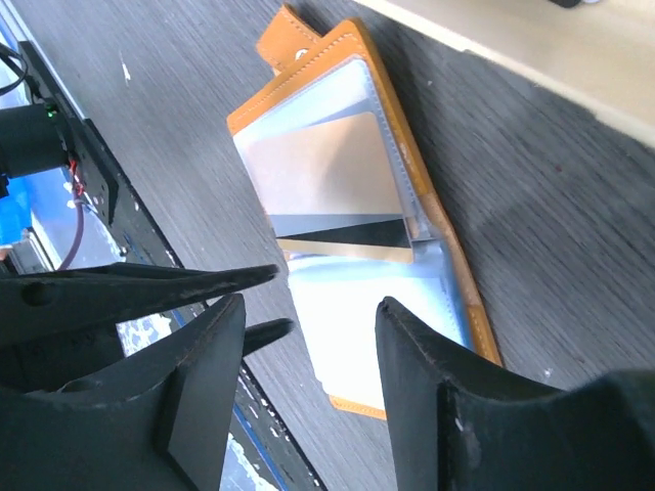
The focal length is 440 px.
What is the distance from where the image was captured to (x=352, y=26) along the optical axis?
0.424 feet

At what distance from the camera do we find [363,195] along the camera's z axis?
0.511 ft

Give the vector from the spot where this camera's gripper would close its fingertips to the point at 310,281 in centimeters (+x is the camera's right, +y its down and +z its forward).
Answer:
(-0.1, -0.3, 5.6)

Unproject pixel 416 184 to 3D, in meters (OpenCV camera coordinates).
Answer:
(0.028, -0.019, 0.141)

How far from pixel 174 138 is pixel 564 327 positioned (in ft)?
0.782

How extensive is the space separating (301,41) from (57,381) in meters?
0.147

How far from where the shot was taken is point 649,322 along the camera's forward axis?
0.376ft

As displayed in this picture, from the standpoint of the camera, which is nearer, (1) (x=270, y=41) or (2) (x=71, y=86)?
(1) (x=270, y=41)

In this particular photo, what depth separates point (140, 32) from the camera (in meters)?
0.258

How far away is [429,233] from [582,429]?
0.349ft

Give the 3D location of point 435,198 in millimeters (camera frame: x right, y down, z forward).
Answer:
(34, -15, 141)

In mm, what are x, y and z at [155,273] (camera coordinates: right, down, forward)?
(-72, 12, 182)

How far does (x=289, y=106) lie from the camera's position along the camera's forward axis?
16.8 centimetres

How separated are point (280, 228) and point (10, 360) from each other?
0.115 metres

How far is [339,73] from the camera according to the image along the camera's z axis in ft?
0.466

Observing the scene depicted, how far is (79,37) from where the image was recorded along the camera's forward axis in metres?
0.335

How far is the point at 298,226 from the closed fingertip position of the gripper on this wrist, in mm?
54

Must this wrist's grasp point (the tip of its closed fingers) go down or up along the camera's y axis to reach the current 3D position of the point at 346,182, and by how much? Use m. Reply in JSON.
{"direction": "up", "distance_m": 0.042}

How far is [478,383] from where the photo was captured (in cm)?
7.5

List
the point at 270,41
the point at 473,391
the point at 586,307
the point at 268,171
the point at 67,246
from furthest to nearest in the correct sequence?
the point at 67,246 > the point at 268,171 > the point at 270,41 > the point at 586,307 > the point at 473,391

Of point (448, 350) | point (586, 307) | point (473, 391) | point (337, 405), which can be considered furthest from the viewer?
point (337, 405)

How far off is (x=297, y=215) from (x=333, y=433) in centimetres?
14.7

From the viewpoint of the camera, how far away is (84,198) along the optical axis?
0.482m

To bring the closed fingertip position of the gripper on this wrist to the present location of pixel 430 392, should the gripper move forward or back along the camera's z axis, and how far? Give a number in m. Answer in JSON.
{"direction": "back", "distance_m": 0.070}

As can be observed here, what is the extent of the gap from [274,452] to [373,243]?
0.254 metres

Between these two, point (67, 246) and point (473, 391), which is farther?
point (67, 246)

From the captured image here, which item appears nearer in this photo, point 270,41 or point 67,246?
point 270,41
